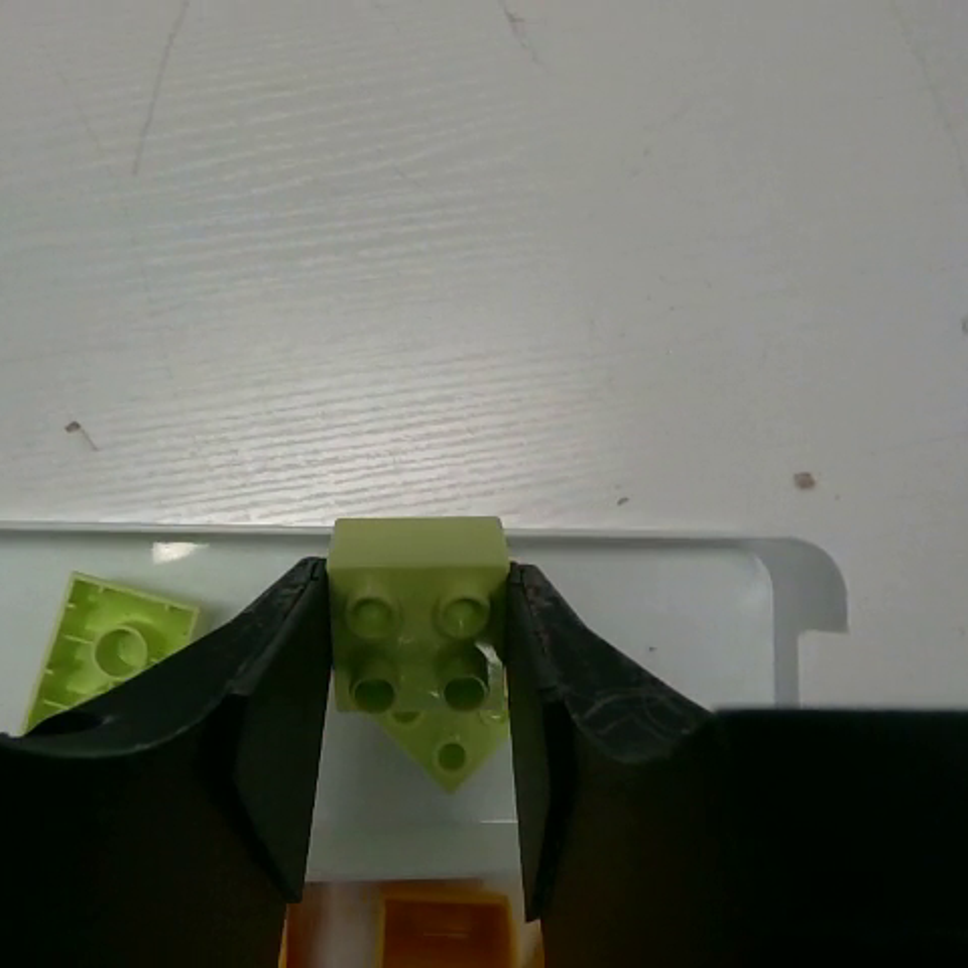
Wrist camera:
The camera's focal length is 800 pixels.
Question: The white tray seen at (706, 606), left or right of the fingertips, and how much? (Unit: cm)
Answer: Right by 7.8 centimeters

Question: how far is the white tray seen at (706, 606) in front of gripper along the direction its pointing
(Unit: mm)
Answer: Roughly 35 millimeters

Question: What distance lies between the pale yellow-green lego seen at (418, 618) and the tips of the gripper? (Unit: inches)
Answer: Roughly 0.5 inches

